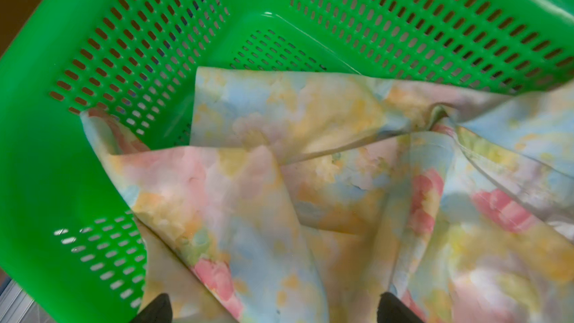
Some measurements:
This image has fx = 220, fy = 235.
From the lens, the pastel floral skirt at pixel (310, 190) is about 18.5 cm away.
The up/down offset of the green basket at pixel (33, 190) from the tool axis, in the gripper's own frame, is 2.6 cm up.
Taken left-right from the claw, the pastel floral skirt at pixel (310, 190) is located 2.7 cm to the right.
With respect to the gripper tips, the lateral displacement of the green basket at pixel (33, 190) is 13.7 cm to the left.
